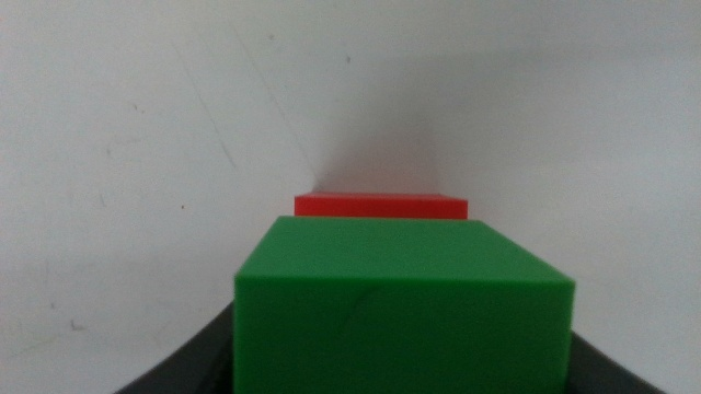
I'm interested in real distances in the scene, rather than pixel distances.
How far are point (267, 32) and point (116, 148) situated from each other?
0.233 feet

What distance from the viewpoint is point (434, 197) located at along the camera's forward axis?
177 millimetres

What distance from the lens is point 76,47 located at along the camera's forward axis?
18.5cm

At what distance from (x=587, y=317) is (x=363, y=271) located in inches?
5.72

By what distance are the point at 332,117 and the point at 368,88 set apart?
0.057 feet

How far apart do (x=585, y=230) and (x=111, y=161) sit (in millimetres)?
179

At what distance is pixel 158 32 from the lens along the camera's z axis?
18.5cm

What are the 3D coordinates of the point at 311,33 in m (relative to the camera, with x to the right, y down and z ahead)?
(-0.012, -0.062, 0.186)

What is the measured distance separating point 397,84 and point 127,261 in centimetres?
12.0

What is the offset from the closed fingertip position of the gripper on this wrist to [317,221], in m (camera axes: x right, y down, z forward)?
(-0.014, -0.027, 0.001)

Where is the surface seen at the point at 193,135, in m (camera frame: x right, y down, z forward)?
(-0.056, -0.024, 0.185)

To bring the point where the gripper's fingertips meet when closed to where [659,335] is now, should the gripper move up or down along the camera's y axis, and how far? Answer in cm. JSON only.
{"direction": "down", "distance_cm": 1.9}

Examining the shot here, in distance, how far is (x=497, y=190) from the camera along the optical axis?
0.186 metres

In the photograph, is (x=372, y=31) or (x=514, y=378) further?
(x=372, y=31)

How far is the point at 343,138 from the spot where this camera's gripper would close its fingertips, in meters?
0.086

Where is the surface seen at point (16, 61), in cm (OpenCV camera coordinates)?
(-12.2, -5.1, 18.5)

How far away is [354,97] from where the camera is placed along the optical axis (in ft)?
0.608

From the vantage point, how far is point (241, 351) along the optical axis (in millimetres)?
75

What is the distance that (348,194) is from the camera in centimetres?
17.7

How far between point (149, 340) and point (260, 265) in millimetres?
129

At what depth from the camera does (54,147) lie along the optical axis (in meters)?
0.185

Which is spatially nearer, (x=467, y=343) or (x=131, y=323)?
(x=467, y=343)

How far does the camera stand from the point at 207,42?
185 mm

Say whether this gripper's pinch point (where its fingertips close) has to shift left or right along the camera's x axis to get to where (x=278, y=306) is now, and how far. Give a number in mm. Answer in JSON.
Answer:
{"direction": "left", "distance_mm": 17}
